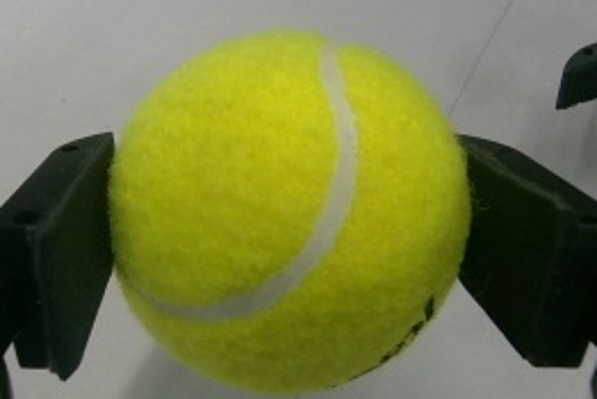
Q: What's the actual width across the tennis ball?
A: Maybe 7 centimeters.
